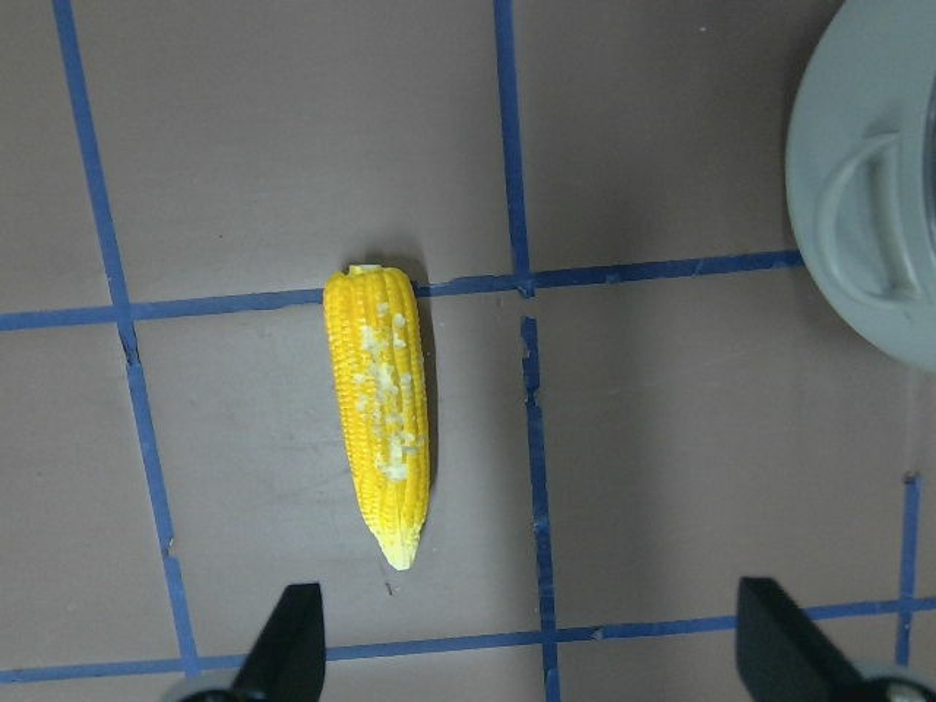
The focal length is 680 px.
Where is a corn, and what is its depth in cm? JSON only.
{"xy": [372, 322], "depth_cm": 36.1}
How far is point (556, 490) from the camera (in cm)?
43.4
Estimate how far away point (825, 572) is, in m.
0.448
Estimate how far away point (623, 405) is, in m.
0.421
